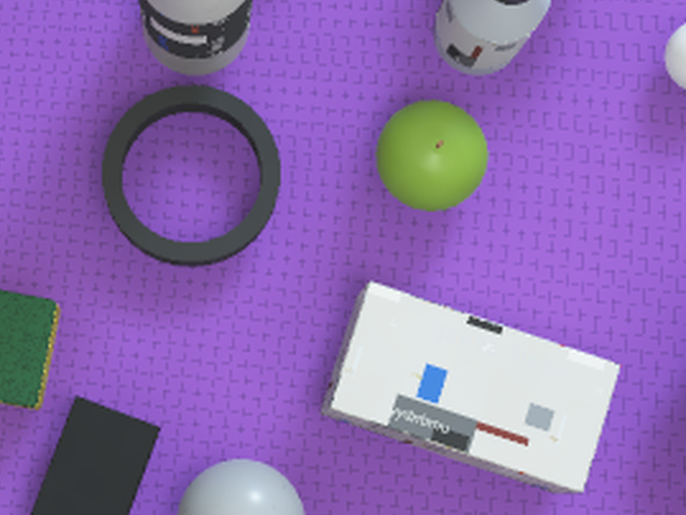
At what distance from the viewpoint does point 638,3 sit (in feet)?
3.46

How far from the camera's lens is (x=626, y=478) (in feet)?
3.35

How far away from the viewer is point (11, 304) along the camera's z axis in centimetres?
96.8

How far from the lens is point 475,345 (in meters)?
0.95

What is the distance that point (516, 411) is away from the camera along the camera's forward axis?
3.099 ft

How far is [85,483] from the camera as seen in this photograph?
966mm

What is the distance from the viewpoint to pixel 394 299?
0.95 metres

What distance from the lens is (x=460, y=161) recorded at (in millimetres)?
981

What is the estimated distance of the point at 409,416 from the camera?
94.0cm
